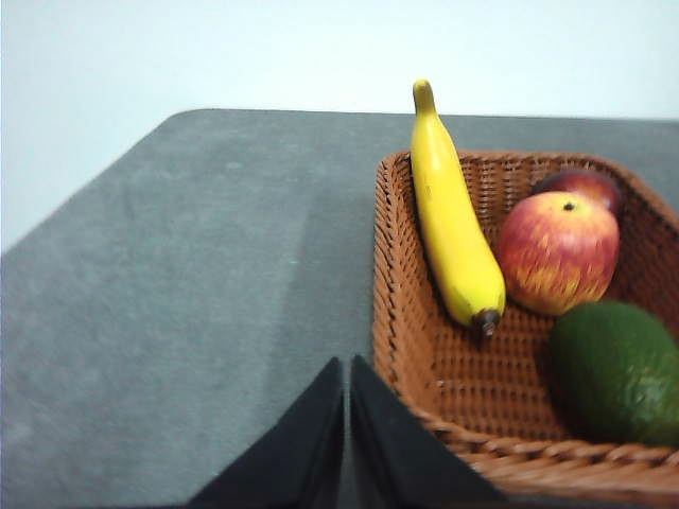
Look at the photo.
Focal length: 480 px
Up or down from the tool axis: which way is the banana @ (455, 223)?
down
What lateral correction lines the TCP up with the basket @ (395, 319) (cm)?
2.1cm to the right
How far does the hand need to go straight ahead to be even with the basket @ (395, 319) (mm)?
approx. 96mm
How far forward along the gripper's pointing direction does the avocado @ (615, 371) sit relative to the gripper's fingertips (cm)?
approx. 7.5cm
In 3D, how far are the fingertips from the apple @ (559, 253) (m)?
approx. 0.198m
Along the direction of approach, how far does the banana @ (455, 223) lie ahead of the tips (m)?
approx. 0.202m
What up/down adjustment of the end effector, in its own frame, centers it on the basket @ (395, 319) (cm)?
3.7cm down
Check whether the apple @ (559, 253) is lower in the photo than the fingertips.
no
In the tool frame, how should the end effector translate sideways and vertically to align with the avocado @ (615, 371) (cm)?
11.6cm to the right; 5.0cm down
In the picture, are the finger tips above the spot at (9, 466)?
yes
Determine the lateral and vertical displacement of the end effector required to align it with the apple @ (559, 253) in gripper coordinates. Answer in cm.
12.1cm to the right; 2.5cm down
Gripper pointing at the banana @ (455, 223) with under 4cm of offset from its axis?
no
